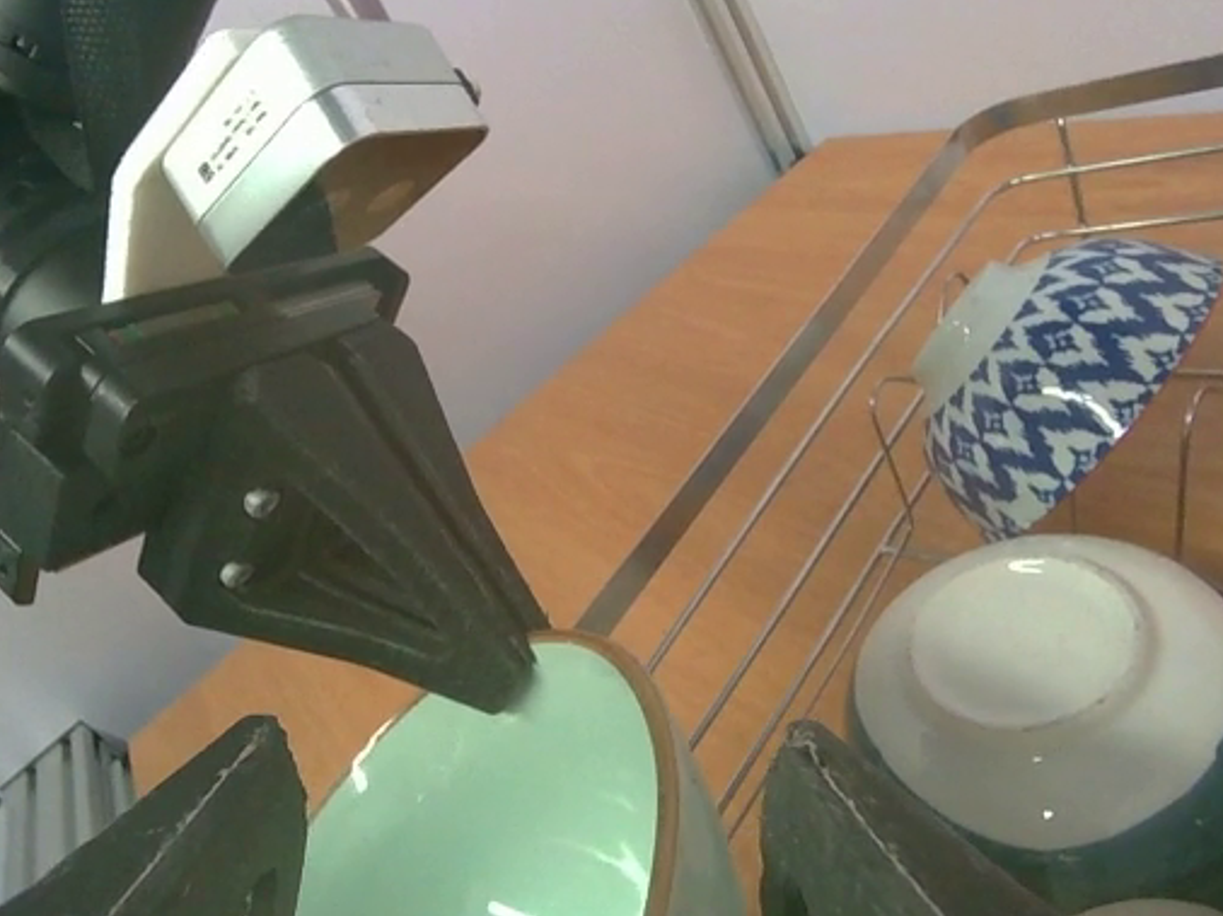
(1) Is the pixel column number of the blue-patterned bowl near column 1057, row 346 lower than that of the image's centre column?
Solution: no
(2) Would the blue-patterned bowl near column 1057, row 346 be right of centre in a horizontally flipped copy of this image?
Solution: no
